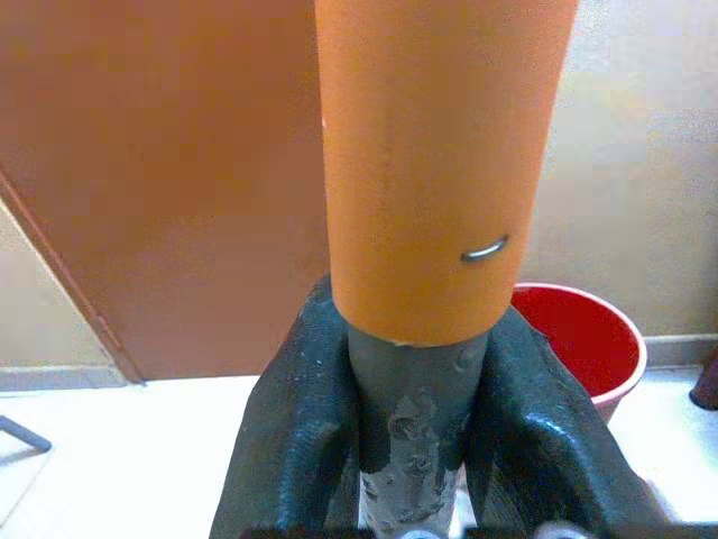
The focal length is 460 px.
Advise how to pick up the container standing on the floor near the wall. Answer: Grip it by the rim
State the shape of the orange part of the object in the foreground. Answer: Roughly cylindrical
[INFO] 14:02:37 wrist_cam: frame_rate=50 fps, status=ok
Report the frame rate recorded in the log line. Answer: 50 fps
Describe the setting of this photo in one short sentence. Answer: It is an indoor space with a pale floor, a beige wall and a brown door-like panel.
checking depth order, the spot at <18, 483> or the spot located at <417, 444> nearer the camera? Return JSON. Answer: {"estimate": "spot located at <417, 444>"}
